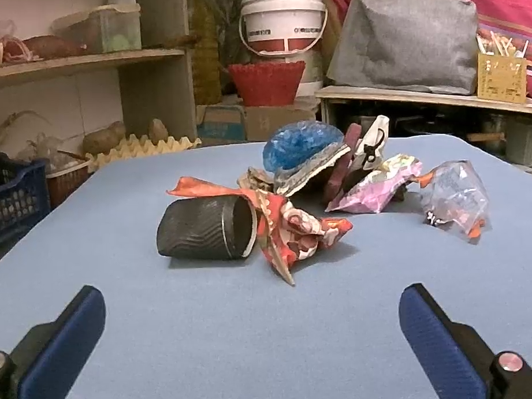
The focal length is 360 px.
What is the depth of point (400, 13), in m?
0.900
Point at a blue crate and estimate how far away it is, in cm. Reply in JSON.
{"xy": [19, 200], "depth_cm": 51.8}
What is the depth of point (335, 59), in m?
1.144
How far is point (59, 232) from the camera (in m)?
0.389
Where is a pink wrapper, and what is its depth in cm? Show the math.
Location: (375, 190)
Endpoints: (365, 176), (387, 204)
Span in pixels = √((387 - 365)² + (204 - 176)²) = 36 px
True span ≈ 3.9 cm
Distance = focal length × true span / span in pixels = 360 × 3.9 / 36 = 39.0 cm
